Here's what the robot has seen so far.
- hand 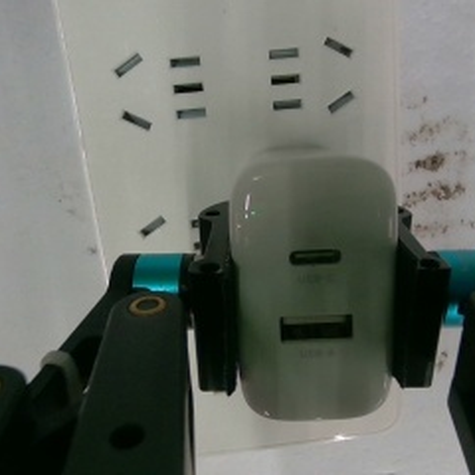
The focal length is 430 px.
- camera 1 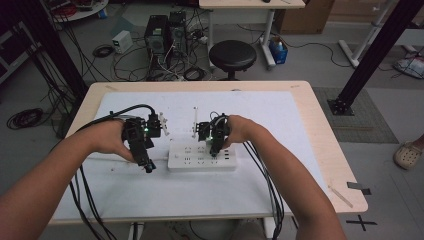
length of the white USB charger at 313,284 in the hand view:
2.2 inches
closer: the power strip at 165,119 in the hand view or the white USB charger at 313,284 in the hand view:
the white USB charger
